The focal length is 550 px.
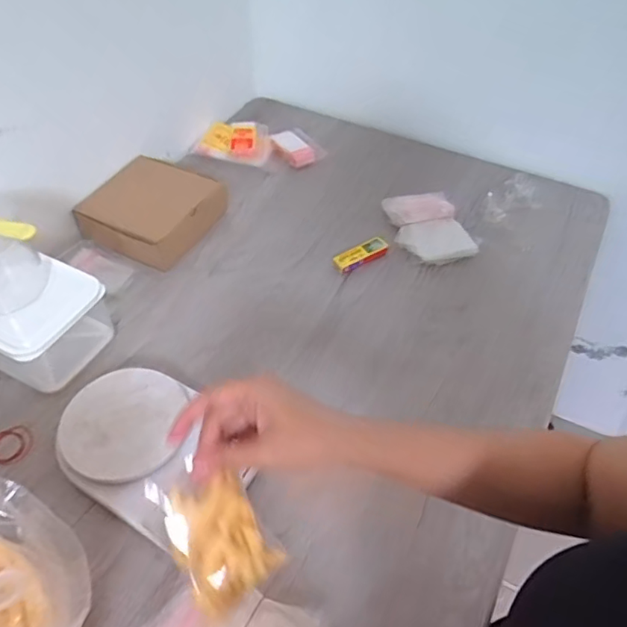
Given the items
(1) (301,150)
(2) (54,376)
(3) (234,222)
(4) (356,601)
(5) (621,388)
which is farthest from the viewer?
(5) (621,388)

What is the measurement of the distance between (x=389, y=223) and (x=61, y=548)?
638 millimetres

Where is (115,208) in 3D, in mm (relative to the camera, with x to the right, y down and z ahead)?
(-310, -164, 863)

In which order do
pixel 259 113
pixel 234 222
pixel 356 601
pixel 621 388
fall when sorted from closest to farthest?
pixel 356 601, pixel 234 222, pixel 259 113, pixel 621 388

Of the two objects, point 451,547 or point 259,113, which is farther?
point 259,113

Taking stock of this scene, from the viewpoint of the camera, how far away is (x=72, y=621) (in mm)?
325

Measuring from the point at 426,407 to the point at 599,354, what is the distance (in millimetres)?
697

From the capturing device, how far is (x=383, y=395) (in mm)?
678

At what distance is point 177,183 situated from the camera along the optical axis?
858mm

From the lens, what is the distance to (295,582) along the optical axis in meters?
0.508

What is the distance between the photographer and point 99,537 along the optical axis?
55.0cm

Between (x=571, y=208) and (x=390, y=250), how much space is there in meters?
0.304

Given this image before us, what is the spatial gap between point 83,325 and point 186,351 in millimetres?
141

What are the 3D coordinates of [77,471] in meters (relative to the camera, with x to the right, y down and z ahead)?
(-0.238, 0.159, 0.558)

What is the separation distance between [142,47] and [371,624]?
1.119m

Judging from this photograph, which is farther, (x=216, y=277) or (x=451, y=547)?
(x=216, y=277)

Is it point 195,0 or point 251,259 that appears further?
point 195,0

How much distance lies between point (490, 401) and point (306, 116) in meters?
0.668

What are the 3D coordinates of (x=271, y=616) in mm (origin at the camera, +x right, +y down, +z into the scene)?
(-38, 270, 493)

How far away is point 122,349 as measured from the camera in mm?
700

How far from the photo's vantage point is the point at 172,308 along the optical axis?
2.395 ft

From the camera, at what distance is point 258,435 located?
1.210 feet

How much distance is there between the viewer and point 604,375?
4.000 feet
